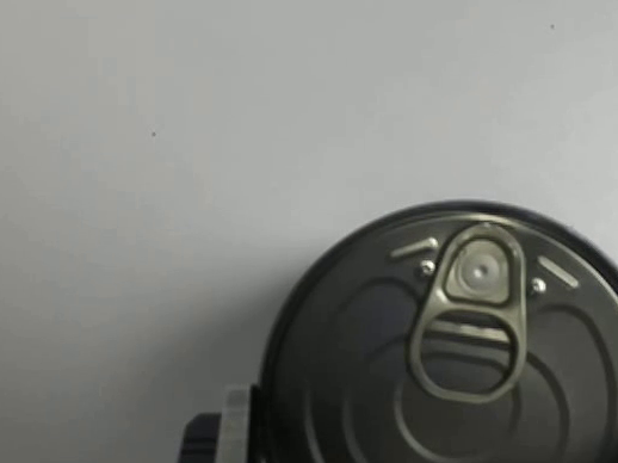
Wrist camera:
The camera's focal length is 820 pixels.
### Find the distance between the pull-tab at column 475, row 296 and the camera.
Around 146 millimetres.

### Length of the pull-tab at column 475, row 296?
I'd say 31 millimetres.

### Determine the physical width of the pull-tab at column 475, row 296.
Just about 18 millimetres.

